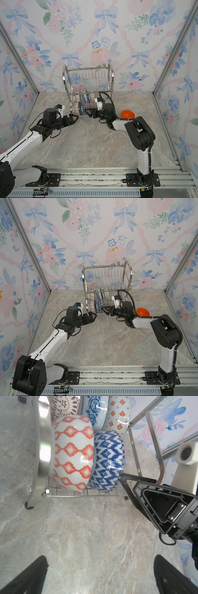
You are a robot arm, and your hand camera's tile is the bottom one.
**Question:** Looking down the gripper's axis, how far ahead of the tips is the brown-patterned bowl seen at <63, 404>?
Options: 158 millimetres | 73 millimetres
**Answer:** 158 millimetres

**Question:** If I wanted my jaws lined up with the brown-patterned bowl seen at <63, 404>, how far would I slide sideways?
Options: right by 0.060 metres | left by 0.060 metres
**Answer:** left by 0.060 metres

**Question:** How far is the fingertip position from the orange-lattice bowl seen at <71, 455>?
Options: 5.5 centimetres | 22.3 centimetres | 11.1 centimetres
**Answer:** 11.1 centimetres

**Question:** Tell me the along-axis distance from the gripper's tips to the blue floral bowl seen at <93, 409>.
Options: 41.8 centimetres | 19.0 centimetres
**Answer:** 19.0 centimetres

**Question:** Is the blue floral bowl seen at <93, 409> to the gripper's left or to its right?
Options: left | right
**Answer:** left

